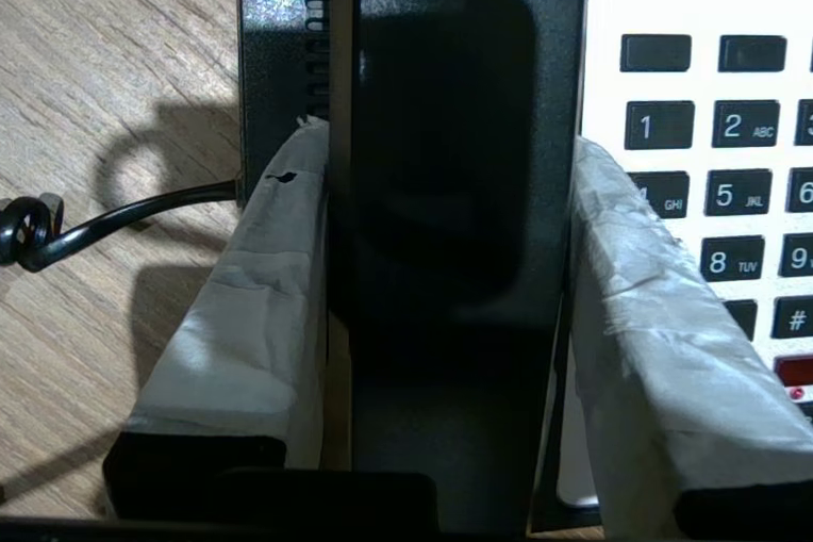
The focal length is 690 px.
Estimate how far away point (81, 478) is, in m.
0.177
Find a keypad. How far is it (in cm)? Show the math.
Position in the image: (737, 187)
Endpoints: (707, 192), (769, 192)
Size in the image = 769 - 707 = 62 px
Physical size ≈ 1.5 cm
Distance = focal length * physical size / size in the image = 690 * 1.5 / 62 = 16.7 cm
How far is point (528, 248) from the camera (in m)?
0.118
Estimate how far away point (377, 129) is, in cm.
11.2
